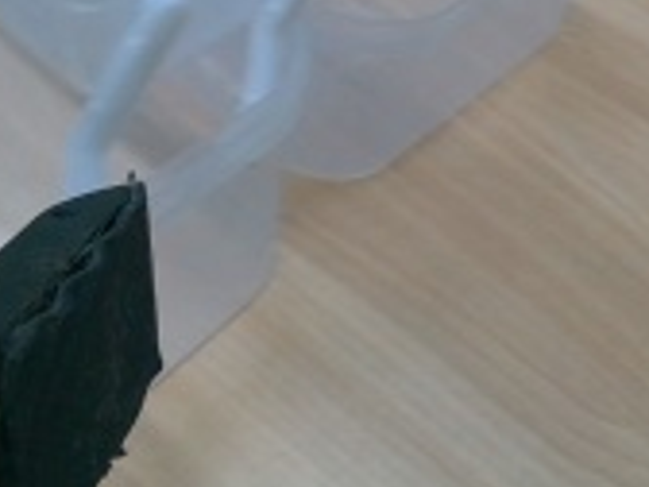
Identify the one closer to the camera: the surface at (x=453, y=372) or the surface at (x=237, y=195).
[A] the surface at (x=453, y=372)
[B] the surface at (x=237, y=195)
B
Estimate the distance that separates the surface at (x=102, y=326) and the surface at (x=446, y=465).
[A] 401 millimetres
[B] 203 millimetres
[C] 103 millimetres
B
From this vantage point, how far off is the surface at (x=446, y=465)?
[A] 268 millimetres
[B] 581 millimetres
A
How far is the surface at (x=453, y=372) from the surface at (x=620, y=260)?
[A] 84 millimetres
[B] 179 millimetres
A
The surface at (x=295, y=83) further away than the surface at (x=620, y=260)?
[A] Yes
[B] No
B
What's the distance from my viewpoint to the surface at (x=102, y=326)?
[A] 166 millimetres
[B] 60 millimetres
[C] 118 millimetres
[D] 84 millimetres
D
